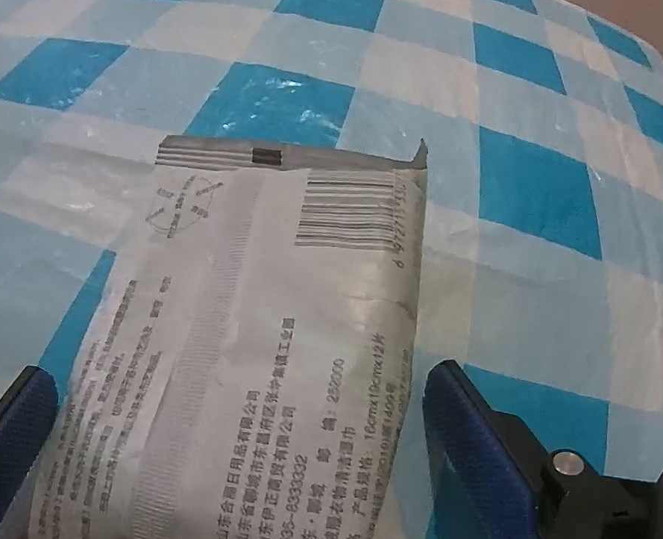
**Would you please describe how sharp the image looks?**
The image is a little soft and grainy, though some of the larger print can still be read.

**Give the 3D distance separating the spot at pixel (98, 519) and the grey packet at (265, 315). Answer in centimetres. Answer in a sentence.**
The 3D distance between the spot at pixel (98, 519) and the grey packet at (265, 315) comes to 5.7 cm.

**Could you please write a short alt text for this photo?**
A pale packet with printed text and a barcode lies on a blue and white checked cover between two gripper fingers.

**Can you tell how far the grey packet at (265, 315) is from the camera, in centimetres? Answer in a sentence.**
Seen from the camera, the grey packet at (265, 315) lies at a depth of 9.7 cm.

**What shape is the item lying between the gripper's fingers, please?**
Flat and roughly rectangular

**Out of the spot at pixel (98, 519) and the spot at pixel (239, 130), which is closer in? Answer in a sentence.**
Looking at the spot at pixel (98, 519) and the spot at pixel (239, 130), what sits nearer the lens is the spot at pixel (98, 519).

